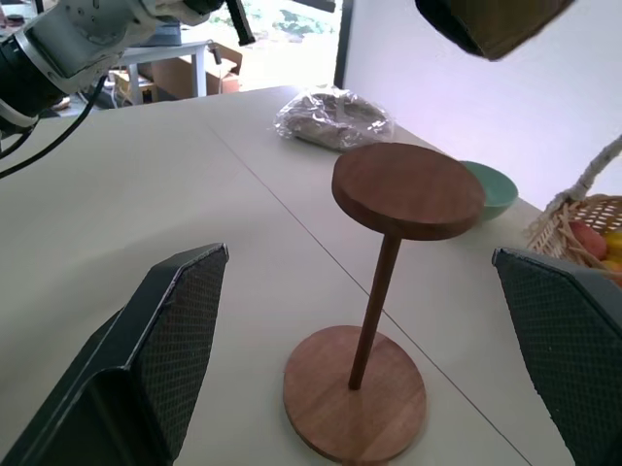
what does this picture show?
a wooden stand with a round top and round base sits on a pale table between two dark gripper fingers, with a few other items behind it.

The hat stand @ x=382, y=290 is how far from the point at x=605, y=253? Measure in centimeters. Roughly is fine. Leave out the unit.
39

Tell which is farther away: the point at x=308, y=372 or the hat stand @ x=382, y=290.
point at x=308, y=372

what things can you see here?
there's a wooden stand, a green bowl, a clear plastic bag with something brownish in it, a woven basket with fruit, part of a robot arm and two black gripper fingers.

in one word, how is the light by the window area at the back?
bright

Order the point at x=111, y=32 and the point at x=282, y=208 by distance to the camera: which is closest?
point at x=111, y=32

